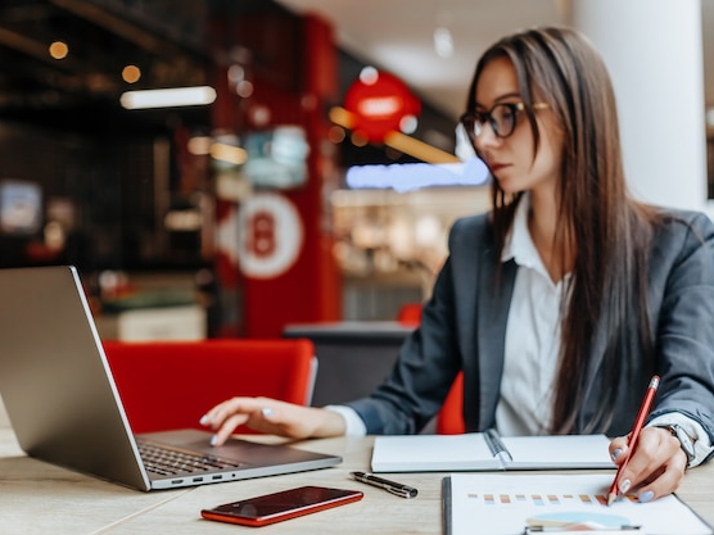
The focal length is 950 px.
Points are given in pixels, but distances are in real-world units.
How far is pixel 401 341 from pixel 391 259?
12.2 meters

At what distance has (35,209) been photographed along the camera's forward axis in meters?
13.1

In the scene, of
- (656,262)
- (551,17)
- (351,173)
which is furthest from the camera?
(351,173)

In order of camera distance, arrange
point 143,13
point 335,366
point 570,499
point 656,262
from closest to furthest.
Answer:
point 570,499 < point 656,262 < point 335,366 < point 143,13

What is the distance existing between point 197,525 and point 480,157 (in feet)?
3.12

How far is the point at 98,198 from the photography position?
1442 cm

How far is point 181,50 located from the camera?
8.20 meters

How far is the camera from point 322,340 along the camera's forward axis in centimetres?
323

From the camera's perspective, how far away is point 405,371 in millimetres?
1922

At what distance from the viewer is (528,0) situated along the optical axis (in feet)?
28.1

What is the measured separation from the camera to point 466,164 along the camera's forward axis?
551 inches

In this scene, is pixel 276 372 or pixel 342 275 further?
pixel 342 275

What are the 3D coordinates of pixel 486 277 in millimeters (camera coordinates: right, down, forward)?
(254, 20, 1880)

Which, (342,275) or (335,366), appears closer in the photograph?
(335,366)

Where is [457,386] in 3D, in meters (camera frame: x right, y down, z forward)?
(0.28, 0.33, 2.66)

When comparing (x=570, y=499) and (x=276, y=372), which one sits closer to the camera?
(x=570, y=499)

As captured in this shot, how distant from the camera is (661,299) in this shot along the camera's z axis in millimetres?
1692

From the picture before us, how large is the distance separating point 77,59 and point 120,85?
7.05 ft

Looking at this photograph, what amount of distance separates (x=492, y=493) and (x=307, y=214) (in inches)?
312

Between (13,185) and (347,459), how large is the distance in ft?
39.8

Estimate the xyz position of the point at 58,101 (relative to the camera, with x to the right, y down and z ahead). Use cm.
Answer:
(-399, -221, 1273)

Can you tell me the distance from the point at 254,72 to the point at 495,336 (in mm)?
6891

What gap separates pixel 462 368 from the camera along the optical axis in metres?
1.89
